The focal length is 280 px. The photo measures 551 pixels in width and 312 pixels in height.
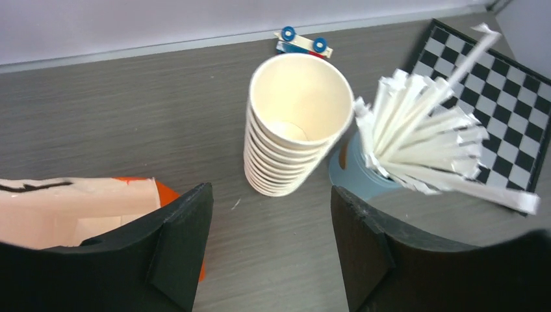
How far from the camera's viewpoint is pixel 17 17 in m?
0.46

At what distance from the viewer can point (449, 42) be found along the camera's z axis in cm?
60.3

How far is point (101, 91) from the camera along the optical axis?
0.53 metres

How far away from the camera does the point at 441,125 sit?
35.2 cm

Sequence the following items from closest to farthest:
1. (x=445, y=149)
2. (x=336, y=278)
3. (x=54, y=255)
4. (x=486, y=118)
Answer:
(x=54, y=255)
(x=445, y=149)
(x=336, y=278)
(x=486, y=118)

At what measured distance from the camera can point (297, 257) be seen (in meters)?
0.48

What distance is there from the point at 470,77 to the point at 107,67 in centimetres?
73.9

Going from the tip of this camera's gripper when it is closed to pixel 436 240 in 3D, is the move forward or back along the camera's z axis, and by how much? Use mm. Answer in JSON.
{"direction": "back", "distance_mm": 74}

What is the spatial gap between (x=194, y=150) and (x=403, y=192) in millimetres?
396

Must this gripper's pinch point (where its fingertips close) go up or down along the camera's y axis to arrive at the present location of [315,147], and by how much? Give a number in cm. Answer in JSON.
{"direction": "up", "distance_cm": 2.6}

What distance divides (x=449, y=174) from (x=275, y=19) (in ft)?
1.49

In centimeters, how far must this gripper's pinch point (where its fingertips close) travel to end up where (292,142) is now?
8.3

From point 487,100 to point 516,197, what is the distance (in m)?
0.43

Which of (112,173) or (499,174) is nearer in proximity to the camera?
(112,173)

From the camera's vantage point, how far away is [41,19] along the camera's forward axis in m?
0.47

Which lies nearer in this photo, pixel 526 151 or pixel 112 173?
pixel 112 173

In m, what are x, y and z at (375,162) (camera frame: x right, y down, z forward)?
(0.109, 0.005, 0.305)

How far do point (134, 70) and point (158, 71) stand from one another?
0.05m

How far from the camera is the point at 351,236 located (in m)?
0.11

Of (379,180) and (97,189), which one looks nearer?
(97,189)

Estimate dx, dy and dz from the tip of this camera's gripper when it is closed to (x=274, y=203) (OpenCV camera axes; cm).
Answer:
(0.1, 6.2, 34.9)

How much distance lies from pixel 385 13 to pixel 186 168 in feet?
1.83

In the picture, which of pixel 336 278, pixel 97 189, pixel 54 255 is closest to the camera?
pixel 54 255

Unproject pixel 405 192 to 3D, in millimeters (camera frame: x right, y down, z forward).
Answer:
(243, 64, 523)

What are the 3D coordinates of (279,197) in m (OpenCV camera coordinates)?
(0.008, 0.071, 0.502)

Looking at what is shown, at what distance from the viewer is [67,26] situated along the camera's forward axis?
49.2 cm

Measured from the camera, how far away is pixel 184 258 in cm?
10.4
